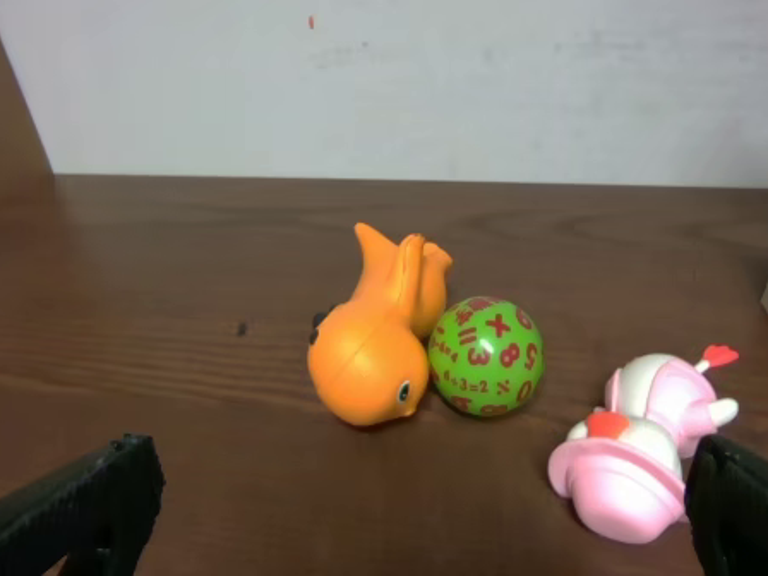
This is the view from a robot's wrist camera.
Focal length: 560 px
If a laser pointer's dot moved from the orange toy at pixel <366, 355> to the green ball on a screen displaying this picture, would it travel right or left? right
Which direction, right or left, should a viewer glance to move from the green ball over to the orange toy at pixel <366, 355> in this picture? left
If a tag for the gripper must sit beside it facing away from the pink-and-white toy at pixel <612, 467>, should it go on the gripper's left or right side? left
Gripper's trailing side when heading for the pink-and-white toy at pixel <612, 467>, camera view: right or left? left
